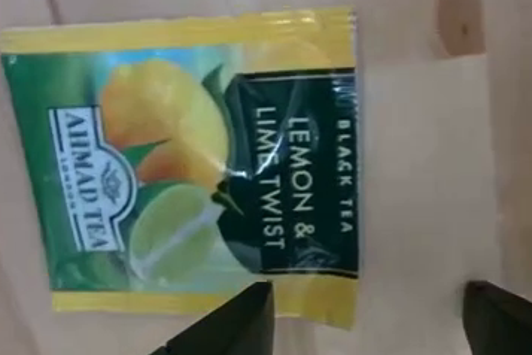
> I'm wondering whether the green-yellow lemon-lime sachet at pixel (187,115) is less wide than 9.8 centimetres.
Yes
